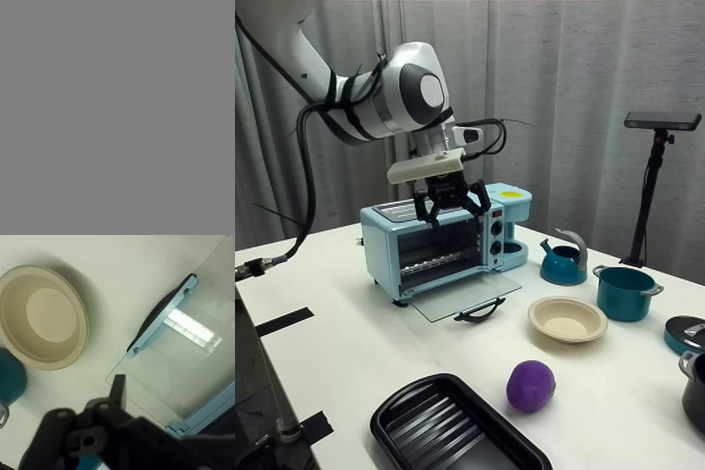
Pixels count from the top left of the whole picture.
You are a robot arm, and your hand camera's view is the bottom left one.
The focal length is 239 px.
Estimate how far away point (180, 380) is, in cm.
38.0
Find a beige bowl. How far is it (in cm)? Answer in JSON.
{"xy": [51, 315], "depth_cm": 38.7}
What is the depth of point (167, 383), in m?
0.387
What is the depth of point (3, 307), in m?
0.367
